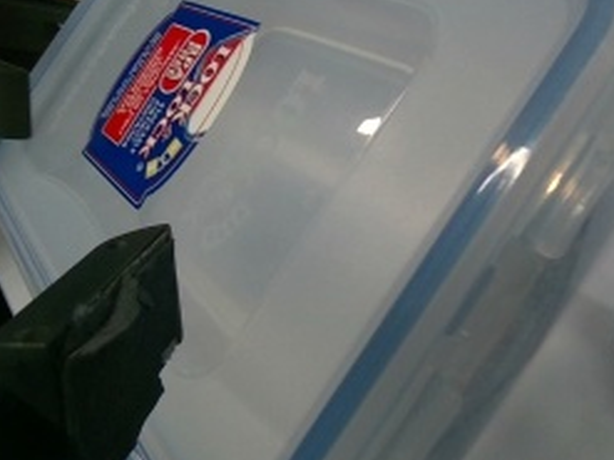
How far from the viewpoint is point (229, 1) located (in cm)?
14.0

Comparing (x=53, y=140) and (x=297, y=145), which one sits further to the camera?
(x=53, y=140)

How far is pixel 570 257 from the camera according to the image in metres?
0.135

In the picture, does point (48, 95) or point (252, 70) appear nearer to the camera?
point (252, 70)

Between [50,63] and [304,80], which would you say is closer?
[304,80]

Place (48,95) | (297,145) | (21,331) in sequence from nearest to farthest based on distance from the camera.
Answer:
(21,331) → (297,145) → (48,95)

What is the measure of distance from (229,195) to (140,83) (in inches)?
2.31

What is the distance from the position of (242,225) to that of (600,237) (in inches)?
3.59

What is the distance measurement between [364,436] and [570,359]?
72 mm

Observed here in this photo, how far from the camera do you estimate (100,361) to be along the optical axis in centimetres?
7.3

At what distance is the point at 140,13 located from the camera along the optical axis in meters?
0.168

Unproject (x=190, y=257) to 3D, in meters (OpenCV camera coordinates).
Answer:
(-0.022, 0.005, 0.105)

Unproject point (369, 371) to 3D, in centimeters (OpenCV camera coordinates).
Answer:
(0.9, 2.1, 8.0)

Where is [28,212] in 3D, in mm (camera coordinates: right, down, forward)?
(-81, -5, 165)

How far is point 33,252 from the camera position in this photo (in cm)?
15.4

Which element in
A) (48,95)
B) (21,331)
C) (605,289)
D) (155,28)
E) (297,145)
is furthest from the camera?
(48,95)

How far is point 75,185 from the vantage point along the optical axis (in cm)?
15.2

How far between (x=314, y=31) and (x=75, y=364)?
0.081m

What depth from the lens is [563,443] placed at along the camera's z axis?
122 millimetres

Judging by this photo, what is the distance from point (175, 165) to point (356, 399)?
0.070 metres

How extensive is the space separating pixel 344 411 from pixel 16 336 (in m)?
0.044

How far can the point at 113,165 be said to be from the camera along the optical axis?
0.142 m

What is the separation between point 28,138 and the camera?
0.591ft
